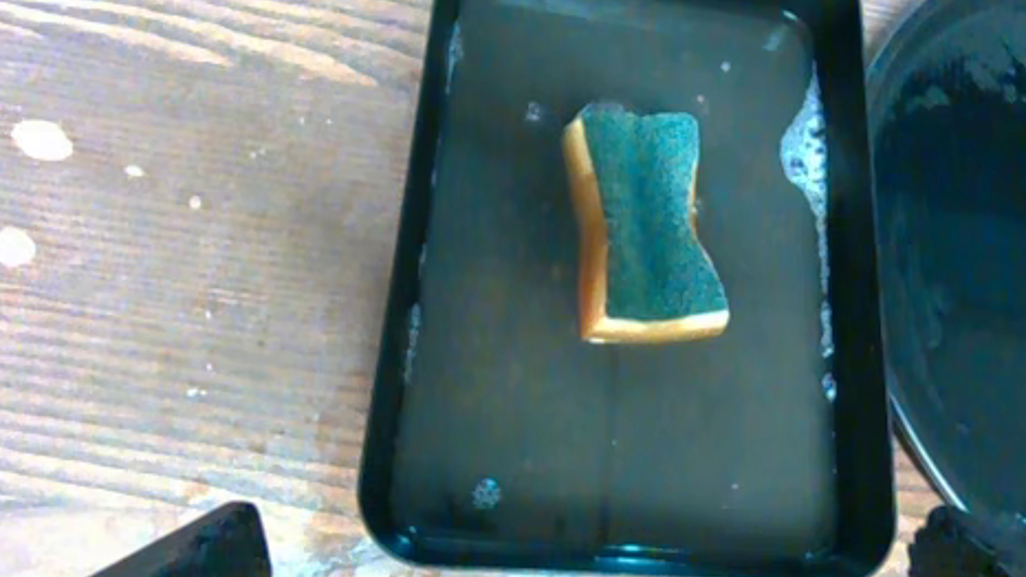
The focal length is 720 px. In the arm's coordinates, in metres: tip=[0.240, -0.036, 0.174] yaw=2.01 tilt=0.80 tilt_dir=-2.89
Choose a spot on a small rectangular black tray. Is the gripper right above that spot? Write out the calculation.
Small rectangular black tray: at (641, 461)
Where the gripper would land: (494, 533)
Offset right in the picture ≈ 0.056 m
Offset up in the picture ≈ 0.027 m
Picture right, in the arm's axes = (cos(yaw), sin(yaw)) = (cos(2.01), sin(2.01)) = (-0.425, 0.905)
Picture up, in the arm's axes = (-sin(yaw), cos(yaw)) = (-0.905, -0.425)
Move = offset right * picture right + offset up * picture up = 0.056 * (-0.425, 0.905) + 0.027 * (-0.905, -0.425) = (-0.048, 0.039) m
Goal = tip + move = (0.240, -0.036) + (-0.048, 0.039) = (0.192, 0.003) m
Length of the move = sqrt((-0.048)^2 + 0.039^2) = 0.062 m
Lined up (within 0.02 m)? 0.062 >= 0.02, so no
